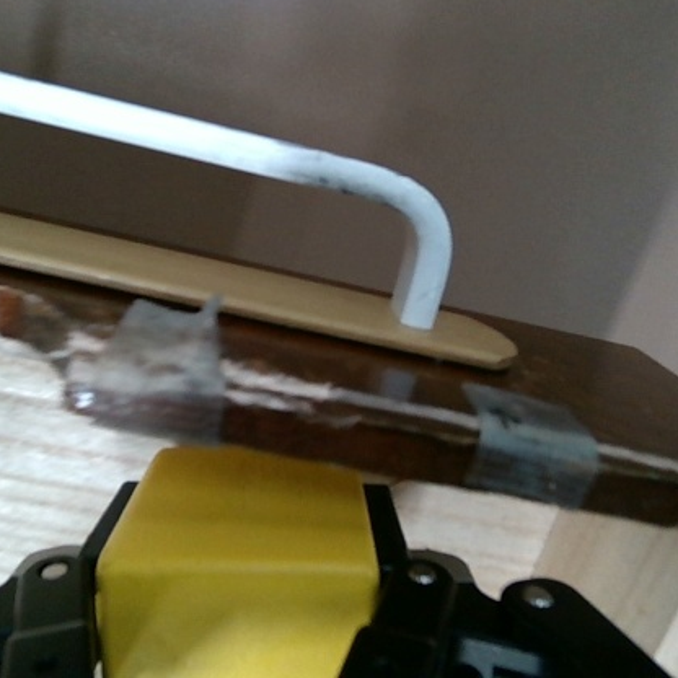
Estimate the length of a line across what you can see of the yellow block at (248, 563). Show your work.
True size ≈ 4.8 cm
Endpoints: (98, 563), (375, 563)
Size in the image = 375 - 98 = 277 px
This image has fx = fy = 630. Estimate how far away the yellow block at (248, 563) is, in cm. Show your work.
Distance = focal length × true size / size in the image = 630 × 4.8 / 277 = 10.9 cm
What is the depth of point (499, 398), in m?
0.12
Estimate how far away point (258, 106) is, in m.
0.25
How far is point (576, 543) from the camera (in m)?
0.17
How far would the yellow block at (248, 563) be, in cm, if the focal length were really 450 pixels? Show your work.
Distance = focal length × true size / size in the image = 450 × 4.8 / 277 = 7.8 cm
